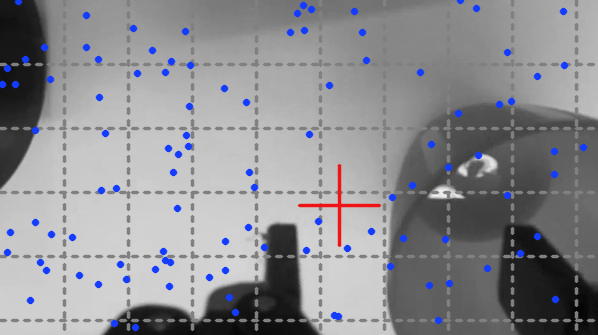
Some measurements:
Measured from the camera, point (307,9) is 8.5 inches away.
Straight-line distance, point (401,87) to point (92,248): 4.9 inches.
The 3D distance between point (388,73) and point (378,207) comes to 1.9 inches.
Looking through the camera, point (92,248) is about 9.7 inches away.
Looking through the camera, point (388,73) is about 8.8 inches away.
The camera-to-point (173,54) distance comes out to 8.7 inches.
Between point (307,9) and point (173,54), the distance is 1.8 inches.
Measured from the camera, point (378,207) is 9.4 inches away.
